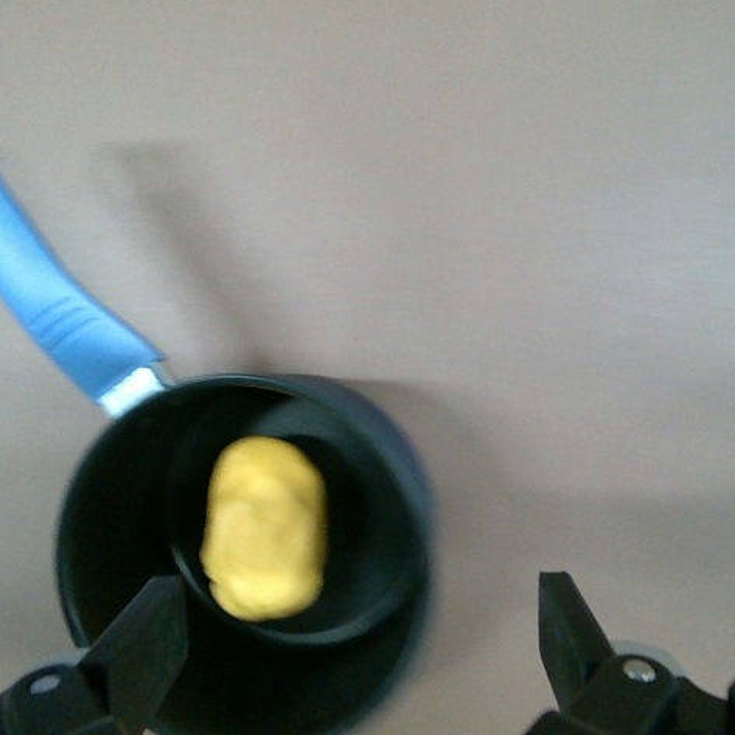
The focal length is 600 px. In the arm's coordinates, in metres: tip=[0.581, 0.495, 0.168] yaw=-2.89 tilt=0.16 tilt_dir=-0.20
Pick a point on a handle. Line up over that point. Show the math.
Handle: pixel (92, 345)
Going straight down, the gripper lands at: (417, 471)
Offset right in the picture ≈ -0.130 m
Offset up in the picture ≈ 0.064 m
Picture right, in the arm's axes = (cos(yaw), sin(yaw)) = (cos(-2.89), sin(-2.89)) = (-0.969, -0.249)
Picture up, in the arm's axes = (-sin(yaw), cos(yaw)) = (0.249, -0.969)
Move = offset right × picture right + offset up × picture up = -0.130 × (-0.969, -0.249) + 0.064 × (0.249, -0.969) = (0.142, -0.030) m
Target = tip + move = (0.581, 0.495) + (0.142, -0.030) = (0.723, 0.465) m
Distance to move = √(0.142² + (-0.030)²) = 0.145 m
Lined up before the move (within 0.02 m)? 0.145 ≥ 0.02, so no
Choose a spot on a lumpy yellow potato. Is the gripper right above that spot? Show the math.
Lumpy yellow potato: pixel (264, 524)
Going straight down, the gripper lands at: (417, 471)
Offset right in the picture ≈ -0.068 m
Offset up in the picture ≈ -0.020 m
Picture right, in the arm's axes = (cos(yaw), sin(yaw)) = (cos(-2.89), sin(-2.89)) = (-0.969, -0.249)
Picture up, in the arm's axes = (-sin(yaw), cos(yaw)) = (0.249, -0.969)
Move = offset right × picture right + offset up × picture up = -0.068 × (-0.969, -0.249) + (-0.020) × (0.249, -0.969) = (0.061, 0.036) m
Target = tip + move = (0.581, 0.495) + (0.061, 0.036) = (0.642, 0.531) m
Distance to move = √(0.061² + 0.036²) = 0.071 m
Lined up (within 0.02 m)? 0.071 ≥ 0.02, so no
